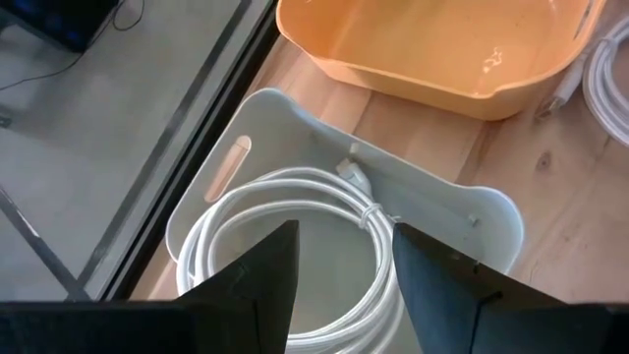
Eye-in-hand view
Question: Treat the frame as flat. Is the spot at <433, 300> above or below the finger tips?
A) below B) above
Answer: A) below

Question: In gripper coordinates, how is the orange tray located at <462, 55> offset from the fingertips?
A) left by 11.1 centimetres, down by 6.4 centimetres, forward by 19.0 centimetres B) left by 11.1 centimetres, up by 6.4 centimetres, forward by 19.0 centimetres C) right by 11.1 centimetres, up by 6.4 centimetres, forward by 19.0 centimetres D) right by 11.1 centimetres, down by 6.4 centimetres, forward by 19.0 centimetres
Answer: C) right by 11.1 centimetres, up by 6.4 centimetres, forward by 19.0 centimetres

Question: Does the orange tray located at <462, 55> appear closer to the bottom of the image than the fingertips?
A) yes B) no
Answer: B) no

